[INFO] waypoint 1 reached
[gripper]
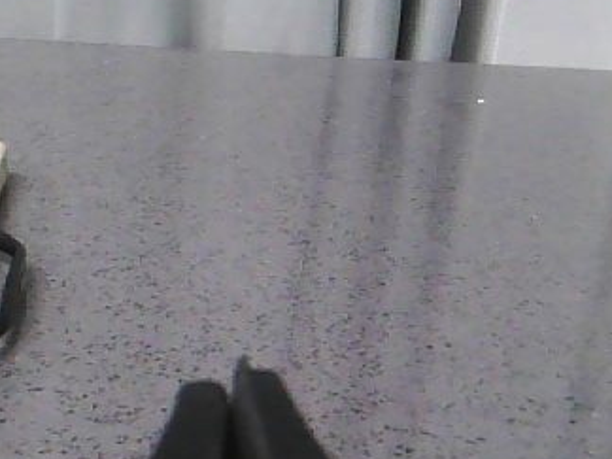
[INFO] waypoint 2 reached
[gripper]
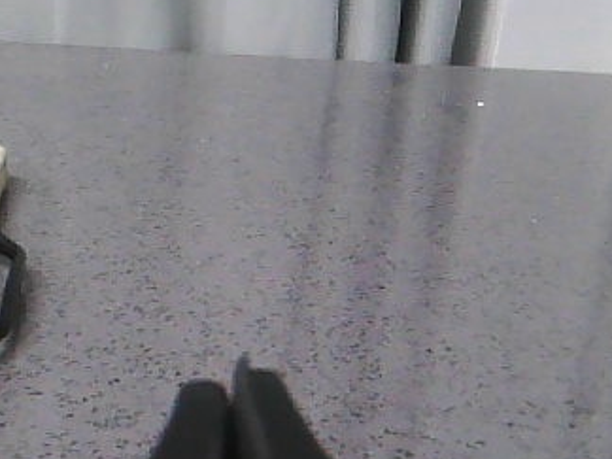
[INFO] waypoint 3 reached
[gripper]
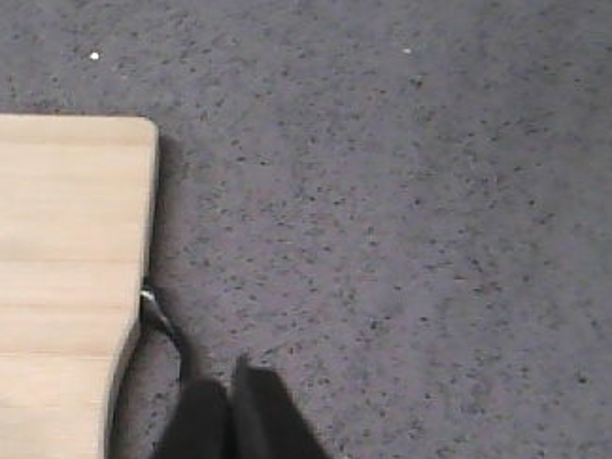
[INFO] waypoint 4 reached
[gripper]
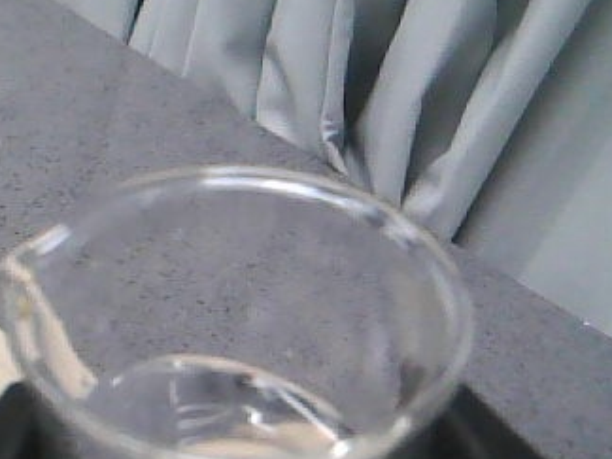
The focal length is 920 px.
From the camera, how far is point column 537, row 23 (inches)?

~22.4 in

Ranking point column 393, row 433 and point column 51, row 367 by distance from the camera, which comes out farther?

point column 51, row 367

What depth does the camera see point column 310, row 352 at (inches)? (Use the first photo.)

~13.1 in

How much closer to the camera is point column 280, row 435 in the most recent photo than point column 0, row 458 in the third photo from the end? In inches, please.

3.9 in

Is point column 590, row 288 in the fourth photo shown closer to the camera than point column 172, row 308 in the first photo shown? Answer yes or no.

no

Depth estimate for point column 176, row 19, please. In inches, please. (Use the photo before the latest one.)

~18.5 in

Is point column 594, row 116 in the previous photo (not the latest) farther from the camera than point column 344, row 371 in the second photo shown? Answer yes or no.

yes

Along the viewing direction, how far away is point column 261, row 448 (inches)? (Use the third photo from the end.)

~3.7 in

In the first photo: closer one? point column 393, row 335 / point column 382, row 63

point column 393, row 335

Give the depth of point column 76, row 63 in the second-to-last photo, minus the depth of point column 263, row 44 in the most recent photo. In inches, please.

-9.3 in

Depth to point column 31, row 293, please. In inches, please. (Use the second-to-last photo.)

~13.5 in

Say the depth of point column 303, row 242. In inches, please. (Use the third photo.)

~15.3 in

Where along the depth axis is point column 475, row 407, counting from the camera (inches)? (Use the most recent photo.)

~4.1 in

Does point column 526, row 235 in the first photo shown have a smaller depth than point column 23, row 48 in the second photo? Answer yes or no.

yes

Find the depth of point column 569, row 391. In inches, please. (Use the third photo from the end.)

~13.0 in

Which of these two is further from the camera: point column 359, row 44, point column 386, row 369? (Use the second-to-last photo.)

point column 359, row 44

